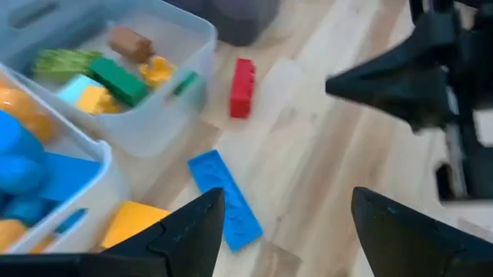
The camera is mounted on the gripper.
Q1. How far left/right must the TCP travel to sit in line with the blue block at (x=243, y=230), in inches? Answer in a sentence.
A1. The lateral offset of the blue block at (x=243, y=230) from the gripper fingertips is 1.3 inches left.

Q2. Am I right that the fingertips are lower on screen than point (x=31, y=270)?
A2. No.

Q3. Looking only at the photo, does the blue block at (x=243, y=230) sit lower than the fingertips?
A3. Yes.

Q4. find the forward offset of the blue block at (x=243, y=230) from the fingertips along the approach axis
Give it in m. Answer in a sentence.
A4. Ignoring sideways offset, the blue block at (x=243, y=230) is ahead of the fingertips along the gripper's pointing direction by 0.108 meters.

